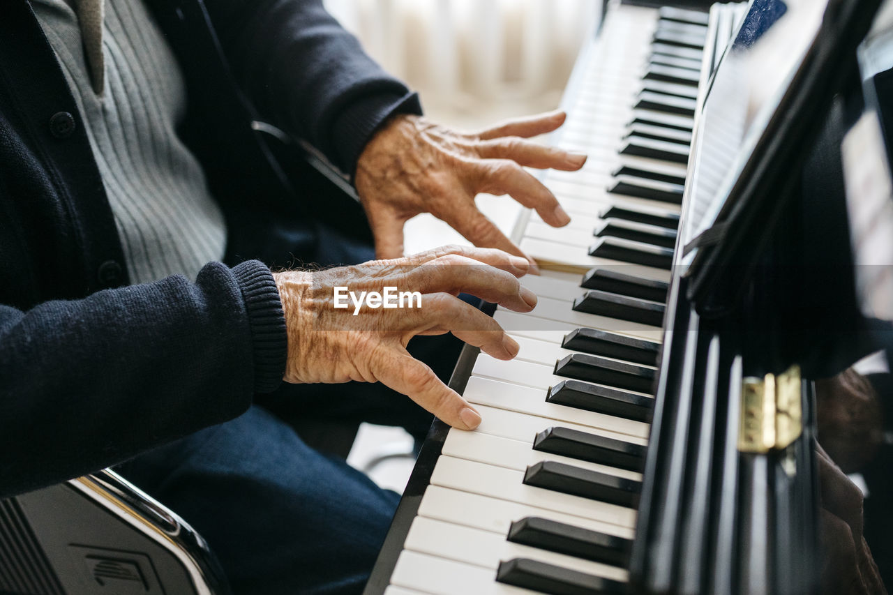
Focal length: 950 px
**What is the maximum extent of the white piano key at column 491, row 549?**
close to 143 mm

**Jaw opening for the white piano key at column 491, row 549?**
It measures about 22 mm.

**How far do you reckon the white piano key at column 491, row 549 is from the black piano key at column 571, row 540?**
Around 51 mm, point to point.

